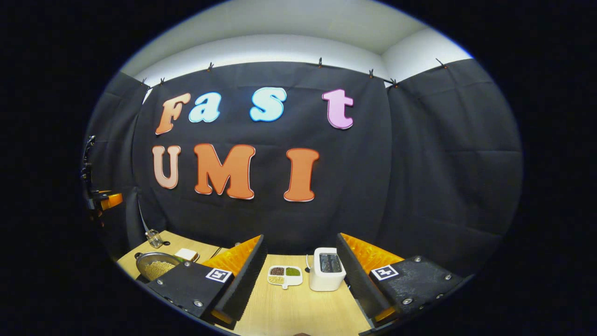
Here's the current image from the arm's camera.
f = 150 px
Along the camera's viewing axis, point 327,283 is 398 millimetres out.
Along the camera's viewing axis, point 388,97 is 743 millimetres out.
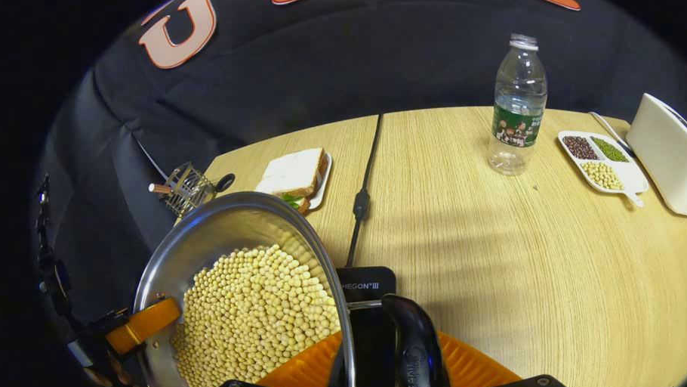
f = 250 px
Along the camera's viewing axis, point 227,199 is 218 millimetres out.
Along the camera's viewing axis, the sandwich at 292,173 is 390 millimetres out.
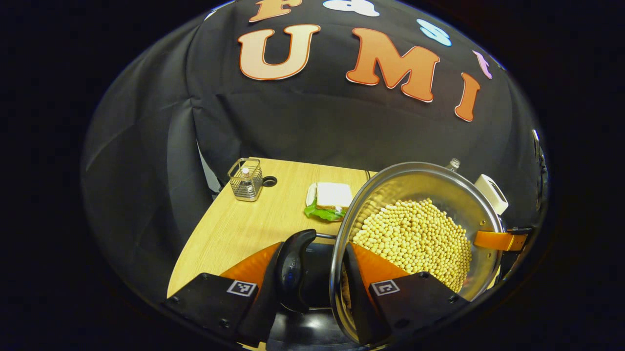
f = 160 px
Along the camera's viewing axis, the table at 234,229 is 311 millimetres out.
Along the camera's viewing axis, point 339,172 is 558 millimetres out.
